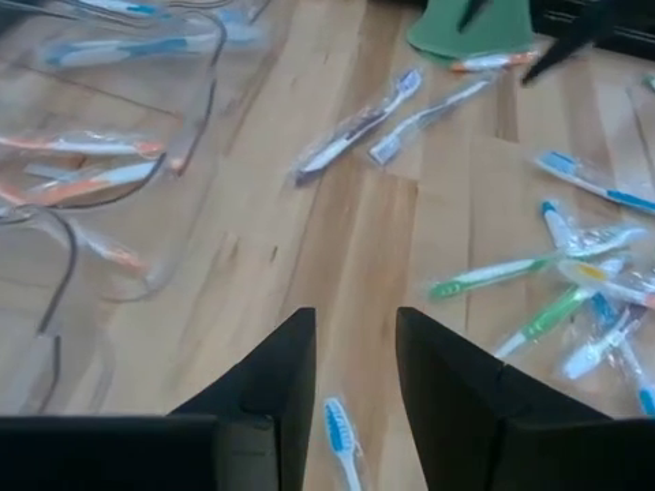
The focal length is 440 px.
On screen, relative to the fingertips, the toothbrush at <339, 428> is lower.
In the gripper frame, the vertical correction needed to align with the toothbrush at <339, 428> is 0.117 m down.
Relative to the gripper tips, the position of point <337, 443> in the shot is lower.
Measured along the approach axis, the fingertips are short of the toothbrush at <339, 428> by 0.094 m.
